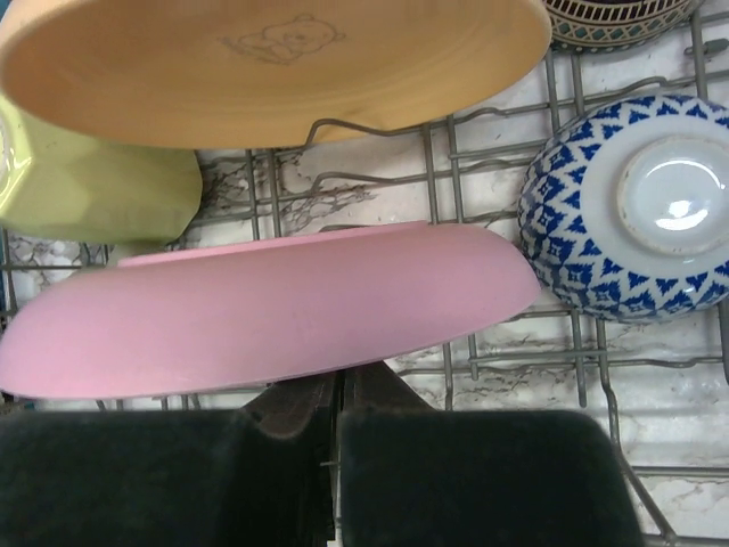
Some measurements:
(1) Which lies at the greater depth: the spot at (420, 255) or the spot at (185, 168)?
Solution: the spot at (185, 168)
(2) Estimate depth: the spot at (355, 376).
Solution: ~98 millimeters
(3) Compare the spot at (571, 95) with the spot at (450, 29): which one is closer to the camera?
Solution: the spot at (450, 29)
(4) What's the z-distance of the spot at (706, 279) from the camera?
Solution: ~187 millimeters
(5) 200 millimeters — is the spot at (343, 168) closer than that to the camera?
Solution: no
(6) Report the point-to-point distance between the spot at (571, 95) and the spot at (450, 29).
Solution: ~102 millimeters
